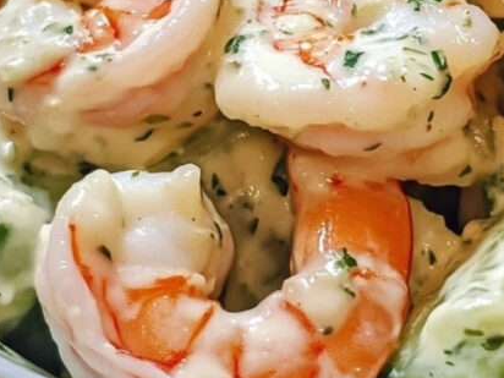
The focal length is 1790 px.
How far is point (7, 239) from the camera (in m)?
0.253
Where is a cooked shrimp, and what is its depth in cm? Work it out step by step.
Location: (175, 281)
Edges: (36, 281), (406, 303)
Apparent size = √((406 - 36)² + (303 - 281)²) = 371 px
Real size ≈ 5.0 cm
Depth = focal length · real size / apparent size = 1790 · 5.0 / 371 = 24.1 cm
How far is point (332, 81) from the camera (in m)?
0.247
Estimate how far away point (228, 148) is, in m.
0.266
